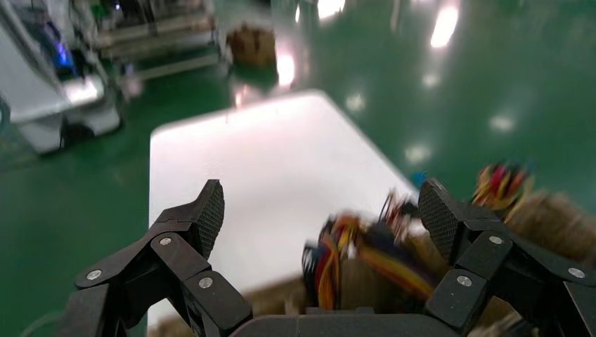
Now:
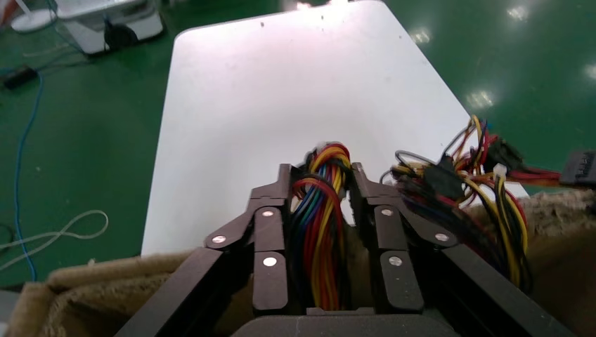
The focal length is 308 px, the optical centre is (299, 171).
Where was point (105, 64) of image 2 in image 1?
[57, 161]
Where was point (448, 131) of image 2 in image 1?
[389, 191]
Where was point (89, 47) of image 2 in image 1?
[42, 146]
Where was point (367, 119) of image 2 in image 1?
[327, 188]
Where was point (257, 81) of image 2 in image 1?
[231, 167]
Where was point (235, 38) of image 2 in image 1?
[206, 132]
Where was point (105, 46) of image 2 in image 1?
[60, 144]
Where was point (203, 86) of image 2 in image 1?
[183, 176]
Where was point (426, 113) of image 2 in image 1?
[371, 179]
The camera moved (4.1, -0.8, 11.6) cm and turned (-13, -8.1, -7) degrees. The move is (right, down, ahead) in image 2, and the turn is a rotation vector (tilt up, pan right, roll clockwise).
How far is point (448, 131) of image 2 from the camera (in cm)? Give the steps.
Match in image 1: (389, 191)
Lens distortion: small
Without the rotation = (389, 191) rotated by (13, 8.1, 7) degrees = (441, 134)
Disparity in x = 441 - 448 = -7 px, too small to triangulate
Depth by eye: about 53.6 cm
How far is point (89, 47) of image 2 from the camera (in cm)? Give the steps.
Match in image 1: (42, 146)
Lens distortion: small
Without the rotation = (42, 146) rotated by (13, 8.1, 7) degrees = (106, 52)
Disparity in x = 106 - 89 = 17 px
Pixels from centre = 106 - 299 = -193 px
Depth = (focal length * move right - pixels from centre * move ahead) / disparity = (308 * 4.1 - (-193) * 11.6) / 17 = (1262.8 - (-2238.8)) / 17 = 3501.6 / 17 = 206.0 cm
